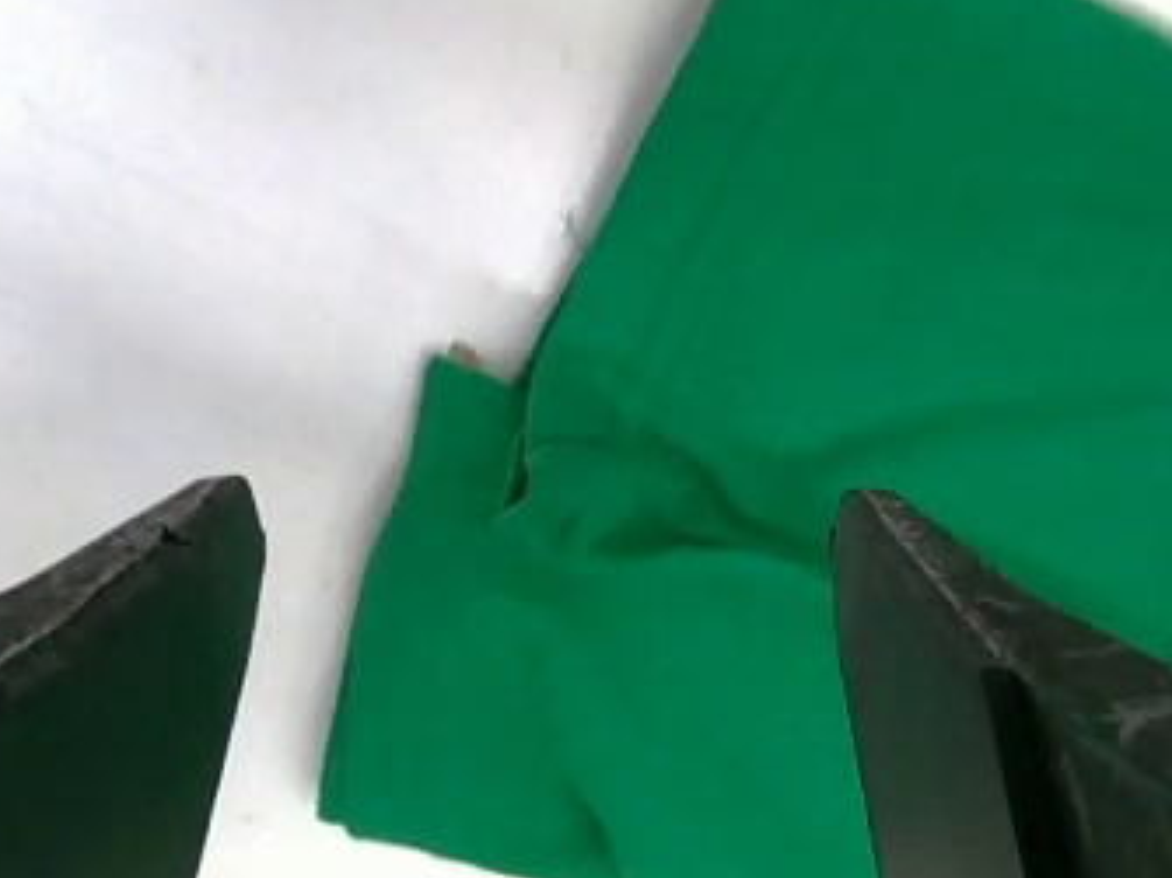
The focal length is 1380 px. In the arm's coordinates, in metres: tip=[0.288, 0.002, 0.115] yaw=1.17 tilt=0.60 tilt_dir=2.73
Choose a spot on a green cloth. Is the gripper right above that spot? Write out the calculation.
Green cloth: at (1072, 386)
Spot straight below the gripper: (563, 303)
Offset right in the image ≈ 0.091 m
Offset up in the image ≈ -0.015 m
Image right, in the arm's axes = (cos(yaw), sin(yaw)) = (cos(1.17), sin(1.17)) = (0.390, 0.921)
Image up, in the arm's axes = (-sin(yaw), cos(yaw)) = (-0.921, 0.390)
Move = offset right × image right + offset up × image up = 0.091 × (0.390, 0.921) + (-0.015) × (-0.921, 0.390) = (0.049, 0.078) m
New position = tip + move = (0.288, 0.002) + (0.049, 0.078) = (0.337, 0.080) m
Length of the move = √(0.049² + 0.078²) = 0.092 m
Lined up (within 0.02 m)? 0.092 ≥ 0.02, so no
